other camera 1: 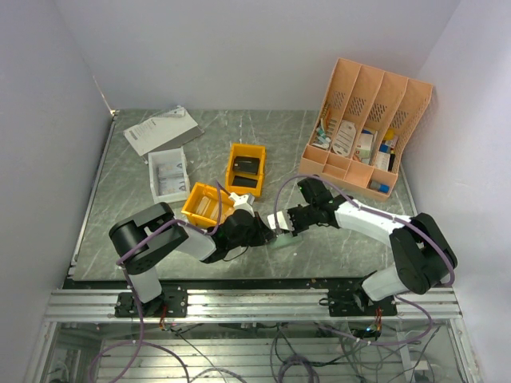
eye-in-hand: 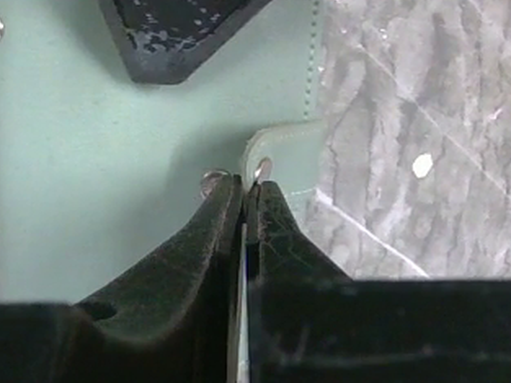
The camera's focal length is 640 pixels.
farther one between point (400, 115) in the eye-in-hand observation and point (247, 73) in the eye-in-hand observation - point (400, 115) in the eye-in-hand observation
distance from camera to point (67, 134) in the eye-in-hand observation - 139 mm
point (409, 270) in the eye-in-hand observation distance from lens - 212 mm
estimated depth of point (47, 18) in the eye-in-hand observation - 136 mm
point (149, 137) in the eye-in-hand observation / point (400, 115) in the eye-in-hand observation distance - 86 mm
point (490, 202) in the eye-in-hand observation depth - 215 mm
